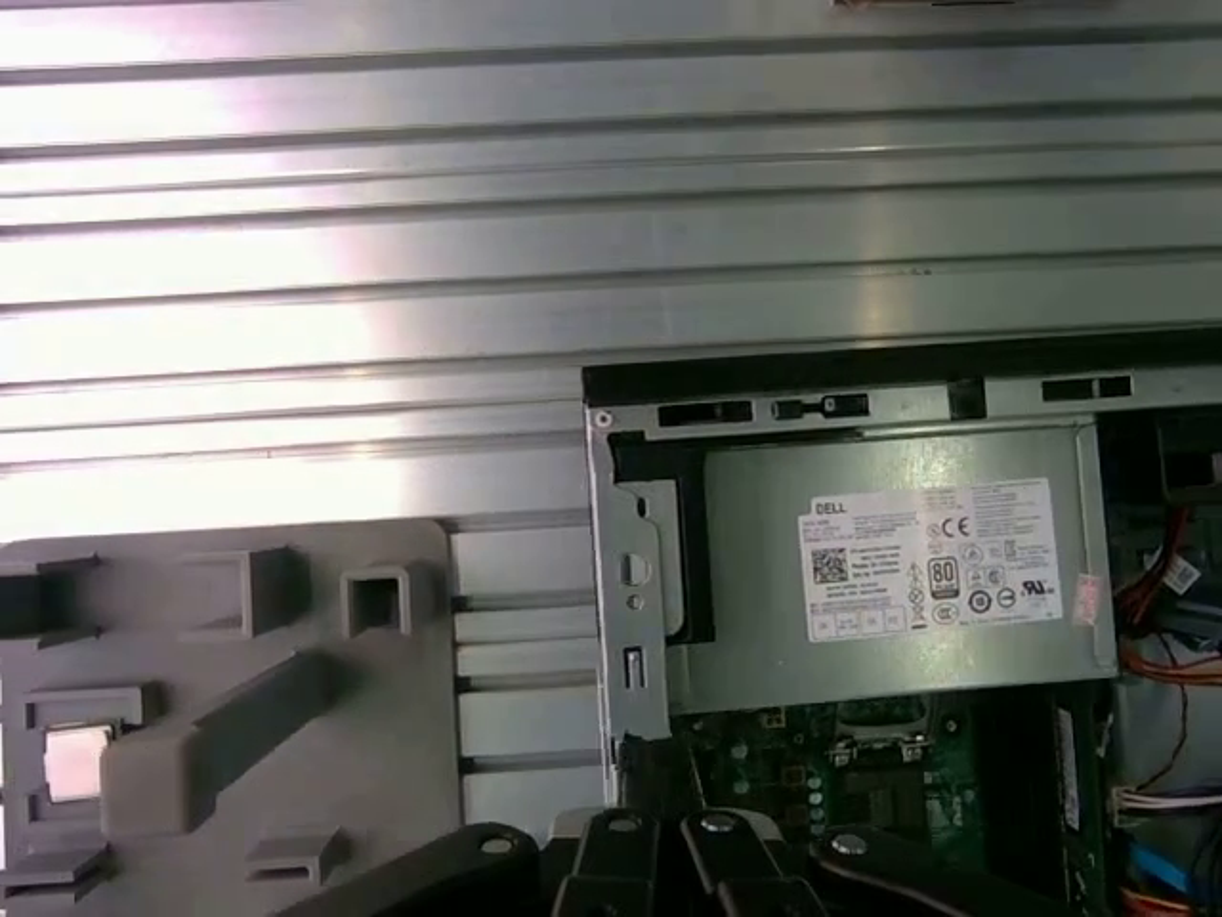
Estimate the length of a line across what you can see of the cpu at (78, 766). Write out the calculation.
Physical size ≈ 3.3 cm
Edges: (78, 726), (78, 799)
Apparent size = 799 - 726 = 73 px
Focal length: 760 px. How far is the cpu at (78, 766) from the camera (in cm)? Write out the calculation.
Distance = focal length · physical size / apparent size = 760 · 3.3 / 73 = 34.4 cm
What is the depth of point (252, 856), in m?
0.34
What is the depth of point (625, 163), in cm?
38.5
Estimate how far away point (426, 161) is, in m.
0.38
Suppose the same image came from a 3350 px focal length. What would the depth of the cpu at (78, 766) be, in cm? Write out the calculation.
Distance = focal length · physical size / apparent size = 3350 · 3.3 / 73 = 151.4 cm
